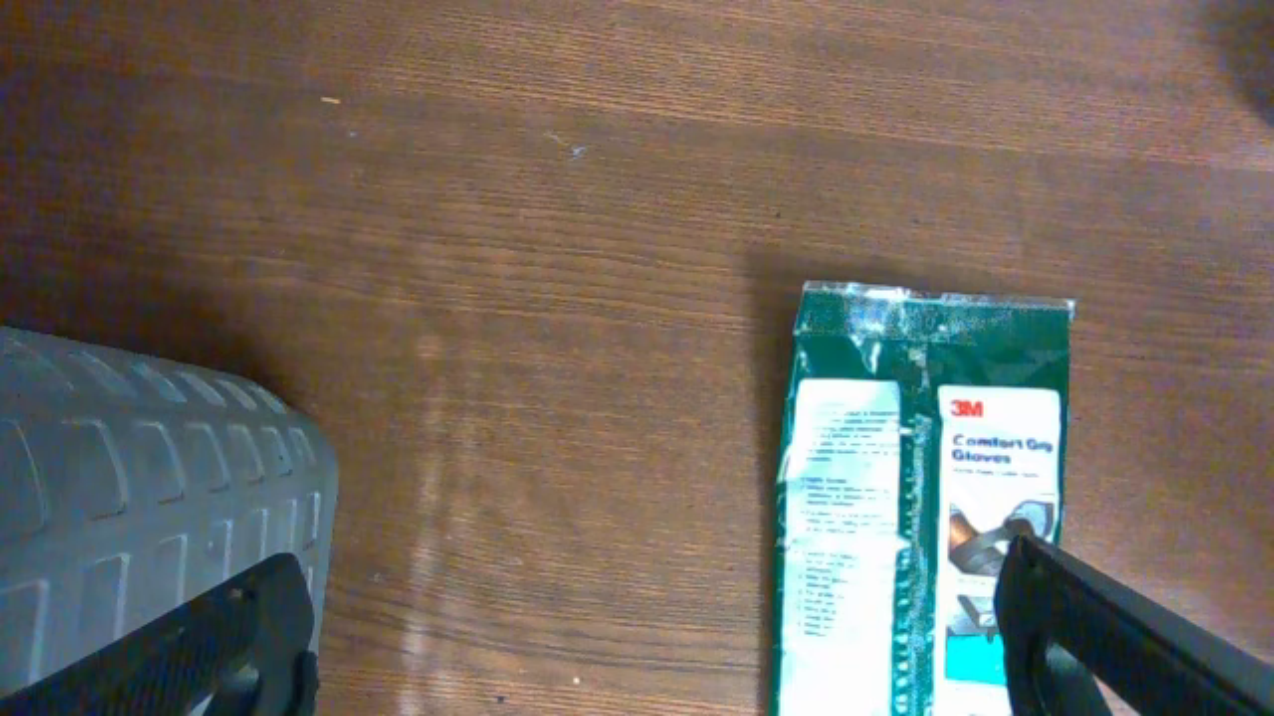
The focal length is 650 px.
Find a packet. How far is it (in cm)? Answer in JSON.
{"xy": [930, 374], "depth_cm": 30.1}
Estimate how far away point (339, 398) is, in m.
0.316
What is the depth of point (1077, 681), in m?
0.069
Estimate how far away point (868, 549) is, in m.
0.294
